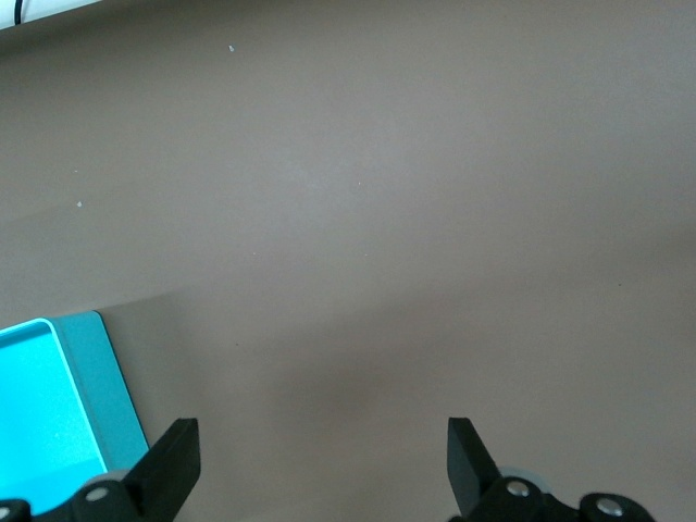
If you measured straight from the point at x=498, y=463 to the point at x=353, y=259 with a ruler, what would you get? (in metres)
0.353 metres
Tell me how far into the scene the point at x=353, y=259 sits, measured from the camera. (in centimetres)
55.9 centimetres
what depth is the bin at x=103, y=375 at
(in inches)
20.7 inches
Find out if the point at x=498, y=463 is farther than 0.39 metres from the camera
yes
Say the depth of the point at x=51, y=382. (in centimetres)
56.4 centimetres
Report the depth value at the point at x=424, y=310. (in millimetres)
567 millimetres
